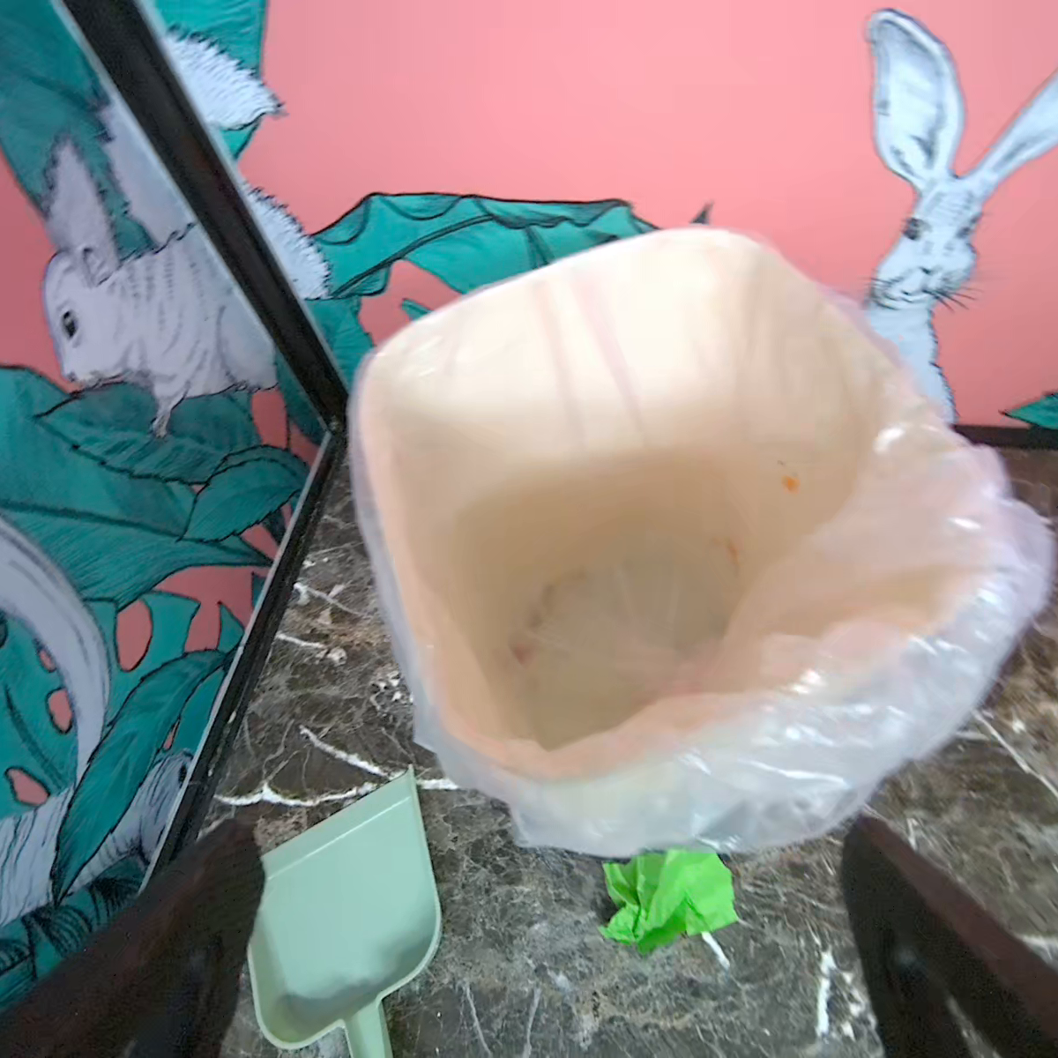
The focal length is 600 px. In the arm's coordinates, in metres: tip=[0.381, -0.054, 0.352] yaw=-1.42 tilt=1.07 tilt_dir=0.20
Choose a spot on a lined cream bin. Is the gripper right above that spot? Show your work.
Lined cream bin: at (629, 549)
Spot straight below the gripper: (590, 926)
Offset right in the picture ≈ 0.047 m
Offset up in the picture ≈ 0.245 m
Picture right, in the arm's axes = (cos(yaw), sin(yaw)) = (cos(-1.42), sin(-1.42)) = (0.150, -0.989)
Picture up, in the arm's axes = (-sin(yaw), cos(yaw)) = (0.989, 0.150)
Move = offset right × picture right + offset up × picture up = 0.047 × (0.150, -0.989) + 0.245 × (0.989, 0.150) = (0.249, -0.010) m
New position = tip + move = (0.381, -0.054) + (0.249, -0.010) = (0.630, -0.064) m
Distance to move = √(0.249² + (-0.010)²) = 0.249 m
Lined up (within 0.02 m)? 0.249 ≥ 0.02, so no
